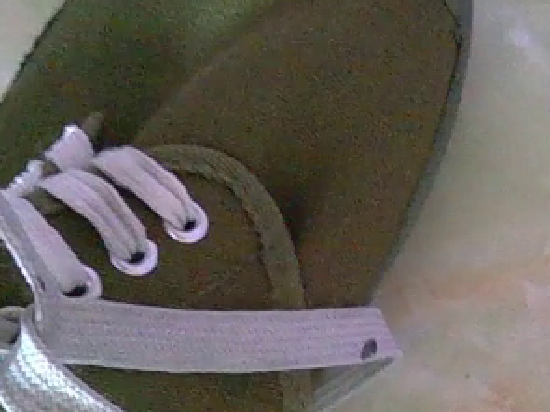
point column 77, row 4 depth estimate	18cm
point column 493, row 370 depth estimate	17cm
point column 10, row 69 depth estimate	22cm
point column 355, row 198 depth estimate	15cm
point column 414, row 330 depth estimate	18cm
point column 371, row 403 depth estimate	17cm
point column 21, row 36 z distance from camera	22cm
